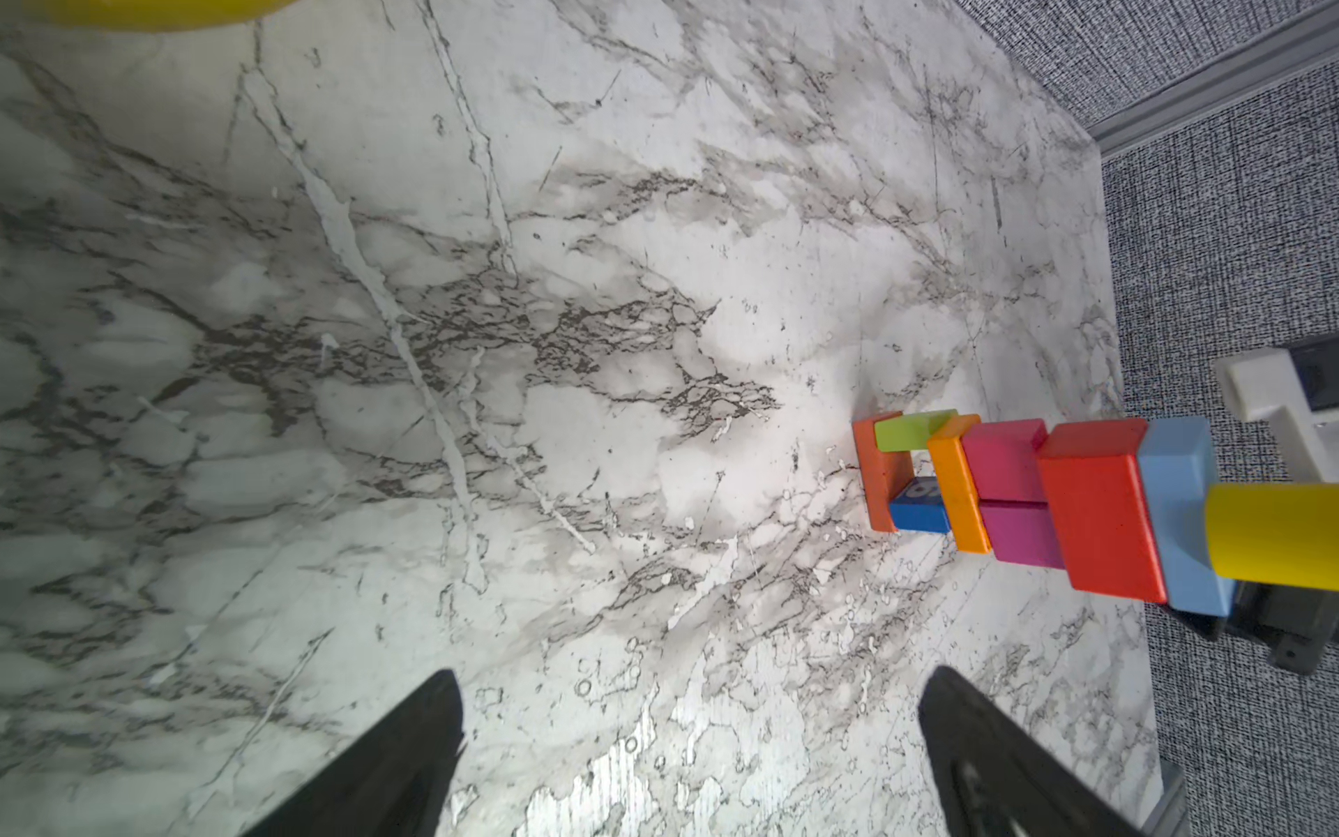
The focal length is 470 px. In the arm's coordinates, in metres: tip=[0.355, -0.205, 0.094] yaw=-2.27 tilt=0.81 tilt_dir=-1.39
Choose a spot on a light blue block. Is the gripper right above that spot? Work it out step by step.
Light blue block: at (1178, 469)
Where the gripper would land: (545, 610)
Offset right in the picture ≈ 0.169 m
Offset up in the picture ≈ 0.046 m
Picture right, in the arm's axes = (cos(yaw), sin(yaw)) = (cos(-2.27), sin(-2.27)) = (-0.644, -0.765)
Picture up, in the arm's axes = (-sin(yaw), cos(yaw)) = (0.765, -0.644)
Move = offset right × picture right + offset up × picture up = 0.169 × (-0.644, -0.765) + 0.046 × (0.765, -0.644) = (-0.074, -0.159) m
Goal = tip + move = (0.355, -0.205) + (-0.074, -0.159) = (0.281, -0.364) m
Distance to move = √((-0.074)² + (-0.159)²) = 0.175 m
Lined up (within 0.02 m)? 0.175 ≥ 0.02, so no
